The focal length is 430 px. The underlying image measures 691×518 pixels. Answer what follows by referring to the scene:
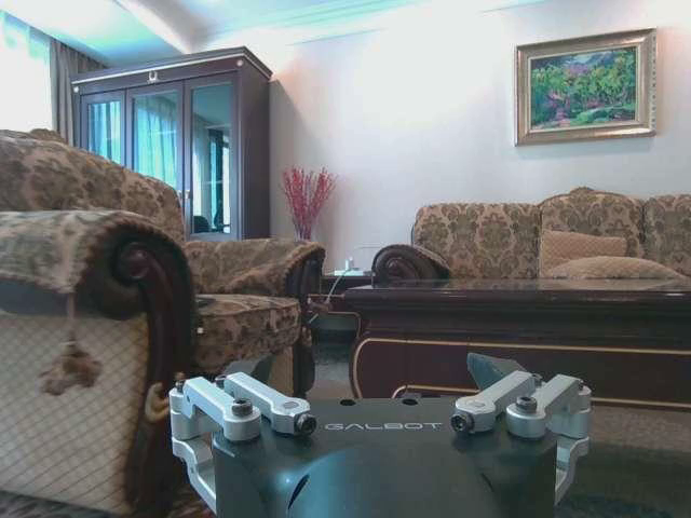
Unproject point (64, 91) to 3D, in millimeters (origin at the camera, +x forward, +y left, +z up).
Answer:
(3373, 2259, 1387)

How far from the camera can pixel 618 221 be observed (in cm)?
238.4

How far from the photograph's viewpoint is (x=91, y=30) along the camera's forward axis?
3.171m

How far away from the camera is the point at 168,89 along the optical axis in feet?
10.212

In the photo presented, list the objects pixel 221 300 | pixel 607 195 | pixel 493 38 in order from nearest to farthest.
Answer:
pixel 221 300 → pixel 607 195 → pixel 493 38

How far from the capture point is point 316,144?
322.7 centimetres

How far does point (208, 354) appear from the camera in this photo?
3.505 ft

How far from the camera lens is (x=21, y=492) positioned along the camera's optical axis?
0.938 m

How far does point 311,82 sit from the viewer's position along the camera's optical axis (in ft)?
10.662

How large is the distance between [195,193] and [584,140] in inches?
104.54

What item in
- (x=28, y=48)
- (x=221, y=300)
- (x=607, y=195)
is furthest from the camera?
(x=28, y=48)

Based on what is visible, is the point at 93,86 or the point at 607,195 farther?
the point at 93,86

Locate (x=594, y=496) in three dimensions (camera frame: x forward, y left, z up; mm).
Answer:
(1021, -600, -564)

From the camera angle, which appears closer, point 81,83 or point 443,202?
point 443,202

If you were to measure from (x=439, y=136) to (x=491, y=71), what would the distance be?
54.2cm

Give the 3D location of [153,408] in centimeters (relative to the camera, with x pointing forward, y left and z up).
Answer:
(90.1, 41.1, -30.7)

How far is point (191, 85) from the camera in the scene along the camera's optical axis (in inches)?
120.40

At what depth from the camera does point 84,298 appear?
2.511 feet

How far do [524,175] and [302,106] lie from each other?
5.580ft

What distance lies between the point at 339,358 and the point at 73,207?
164.6cm

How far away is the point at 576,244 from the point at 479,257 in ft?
1.702

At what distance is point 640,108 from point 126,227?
9.846 feet

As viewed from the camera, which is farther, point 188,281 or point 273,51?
point 273,51
